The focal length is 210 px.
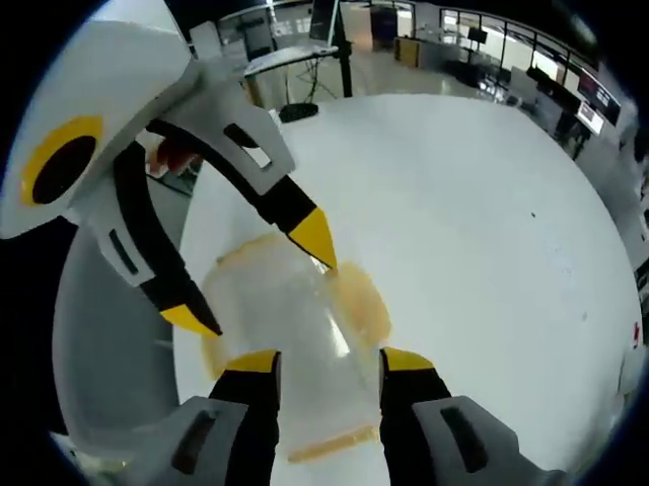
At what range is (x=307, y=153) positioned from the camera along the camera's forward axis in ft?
1.166

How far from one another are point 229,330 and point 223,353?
29 millimetres

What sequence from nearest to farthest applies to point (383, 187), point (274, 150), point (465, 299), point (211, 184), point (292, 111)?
point (274, 150)
point (465, 299)
point (383, 187)
point (211, 184)
point (292, 111)

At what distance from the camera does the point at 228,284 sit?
24.5 cm

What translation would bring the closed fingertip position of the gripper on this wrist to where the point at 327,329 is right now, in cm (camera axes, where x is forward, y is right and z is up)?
(7.9, -1.3, -2.6)

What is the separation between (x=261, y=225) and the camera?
28.3 centimetres

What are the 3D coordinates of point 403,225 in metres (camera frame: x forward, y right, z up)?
(0.257, 0.094, 0.031)

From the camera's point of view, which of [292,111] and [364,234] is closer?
[364,234]

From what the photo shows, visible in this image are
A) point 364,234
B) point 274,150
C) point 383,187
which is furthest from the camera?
point 383,187

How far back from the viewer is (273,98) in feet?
4.766

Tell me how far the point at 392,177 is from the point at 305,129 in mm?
234

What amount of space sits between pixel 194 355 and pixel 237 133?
0.832 ft

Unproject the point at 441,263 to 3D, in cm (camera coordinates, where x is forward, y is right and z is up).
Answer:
(22.5, 13.2, -1.7)

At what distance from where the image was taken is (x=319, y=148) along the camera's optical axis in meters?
0.360

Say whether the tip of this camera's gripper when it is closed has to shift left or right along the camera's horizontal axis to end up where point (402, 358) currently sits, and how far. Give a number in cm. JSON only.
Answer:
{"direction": "right", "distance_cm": 2.3}

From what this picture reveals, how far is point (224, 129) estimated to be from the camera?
6.6 centimetres

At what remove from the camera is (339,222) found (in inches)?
10.66

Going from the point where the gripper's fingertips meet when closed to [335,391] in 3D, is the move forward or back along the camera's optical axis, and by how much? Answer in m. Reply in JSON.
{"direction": "forward", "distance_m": 0.046}

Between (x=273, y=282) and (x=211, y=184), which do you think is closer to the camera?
(x=273, y=282)

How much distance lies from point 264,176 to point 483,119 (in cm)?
66.5

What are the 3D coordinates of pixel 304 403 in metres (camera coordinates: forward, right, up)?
(0.170, -0.023, -0.151)

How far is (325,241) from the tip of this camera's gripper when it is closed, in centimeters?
6.3

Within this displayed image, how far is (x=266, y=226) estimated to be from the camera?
0.281 metres

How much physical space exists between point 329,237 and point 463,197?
0.267 metres

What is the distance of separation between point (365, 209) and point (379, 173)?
77 mm

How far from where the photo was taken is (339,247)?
252mm

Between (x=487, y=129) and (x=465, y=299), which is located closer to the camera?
(x=465, y=299)
